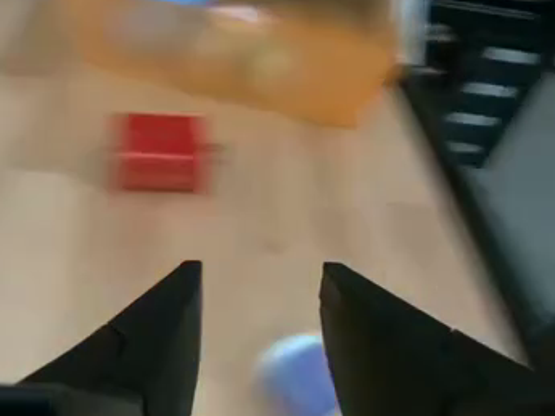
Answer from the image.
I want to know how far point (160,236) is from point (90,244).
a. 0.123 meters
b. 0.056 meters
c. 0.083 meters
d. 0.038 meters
d

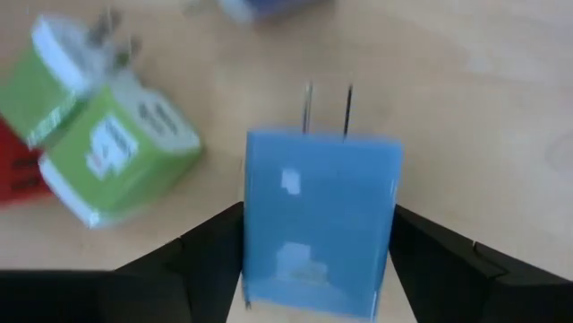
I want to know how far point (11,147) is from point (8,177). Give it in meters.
0.012 meters

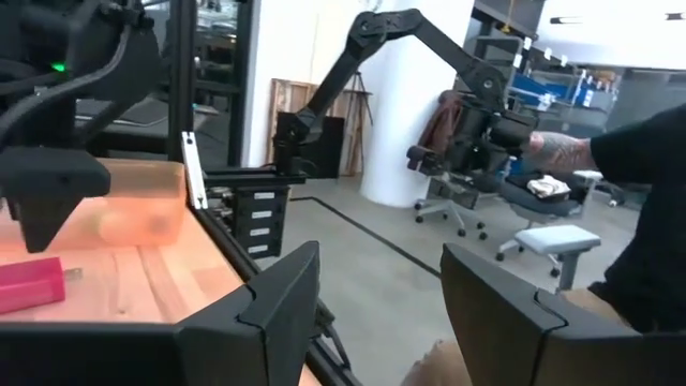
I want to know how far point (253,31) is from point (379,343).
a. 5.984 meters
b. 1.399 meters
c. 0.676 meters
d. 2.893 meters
d

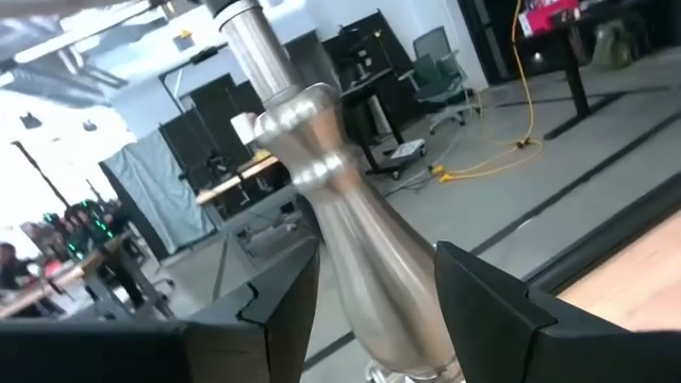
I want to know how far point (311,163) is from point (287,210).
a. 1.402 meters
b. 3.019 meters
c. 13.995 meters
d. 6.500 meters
b

